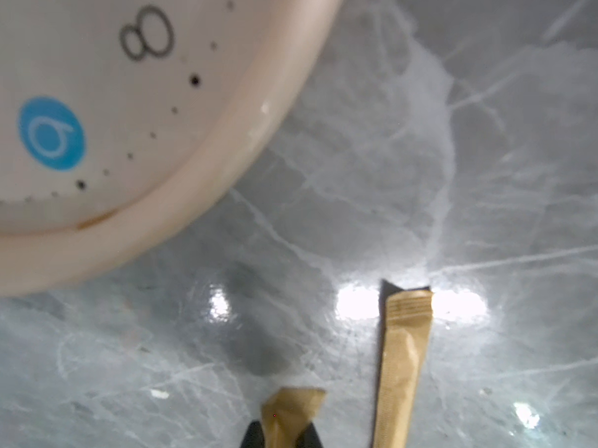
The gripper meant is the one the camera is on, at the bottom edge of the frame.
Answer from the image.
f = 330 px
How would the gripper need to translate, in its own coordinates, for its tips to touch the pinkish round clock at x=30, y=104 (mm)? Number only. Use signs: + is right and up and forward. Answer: (-40, 83, -7)
